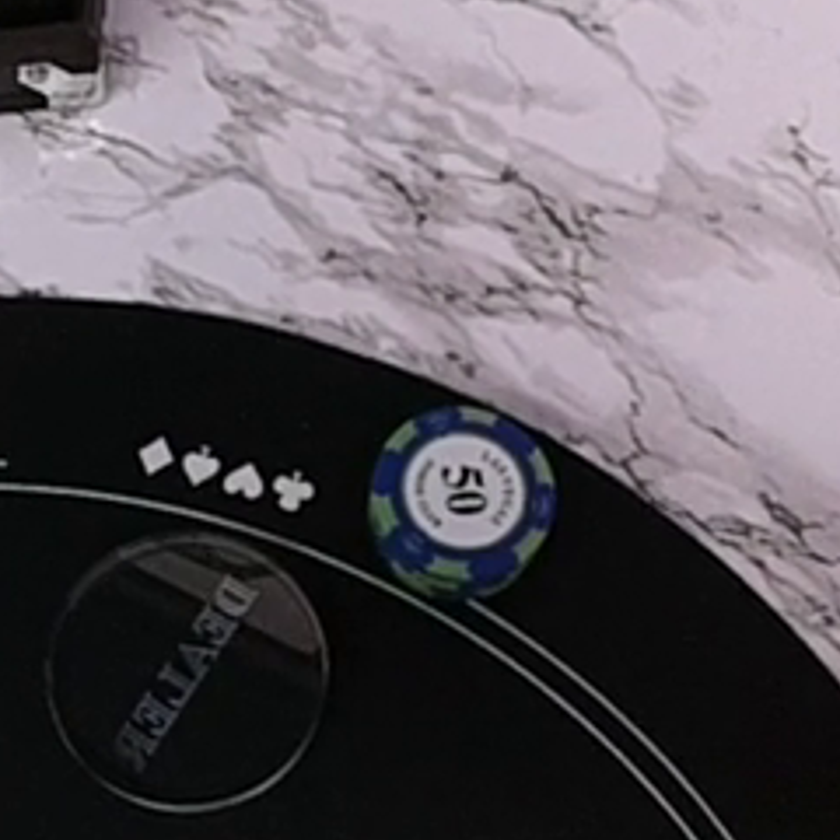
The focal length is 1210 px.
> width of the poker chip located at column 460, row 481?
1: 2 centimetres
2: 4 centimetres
2
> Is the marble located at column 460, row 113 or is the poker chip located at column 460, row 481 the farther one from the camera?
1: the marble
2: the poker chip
1
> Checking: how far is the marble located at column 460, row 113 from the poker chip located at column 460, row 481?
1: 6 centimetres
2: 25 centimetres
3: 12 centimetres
3
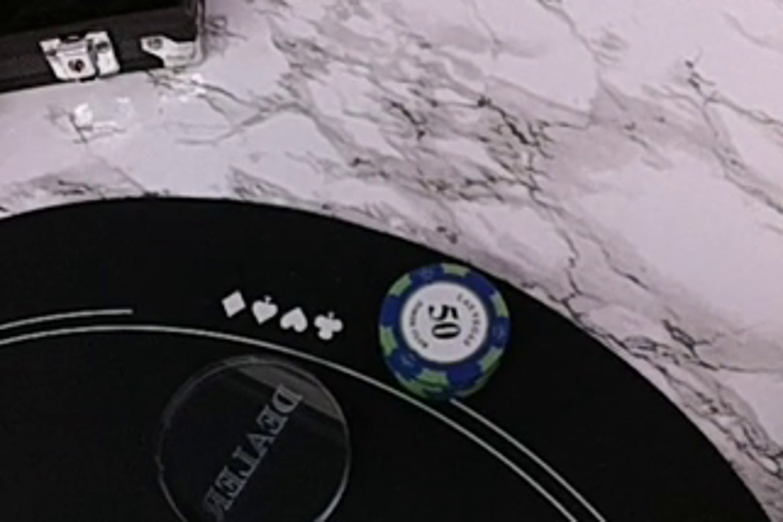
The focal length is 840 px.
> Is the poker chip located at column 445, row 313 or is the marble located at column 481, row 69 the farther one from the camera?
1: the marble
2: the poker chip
1
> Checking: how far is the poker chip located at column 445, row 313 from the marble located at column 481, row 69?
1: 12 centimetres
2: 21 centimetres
1
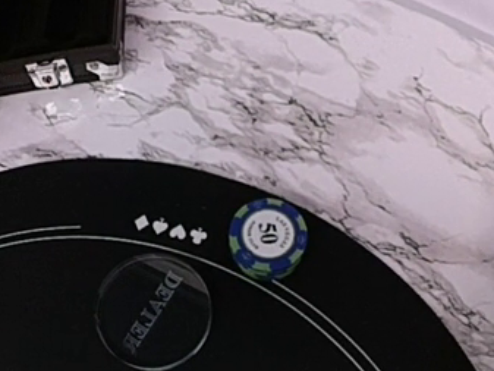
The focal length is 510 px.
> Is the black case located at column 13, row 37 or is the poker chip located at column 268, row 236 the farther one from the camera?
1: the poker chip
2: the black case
2
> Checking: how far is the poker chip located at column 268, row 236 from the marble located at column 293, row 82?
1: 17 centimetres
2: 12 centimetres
2
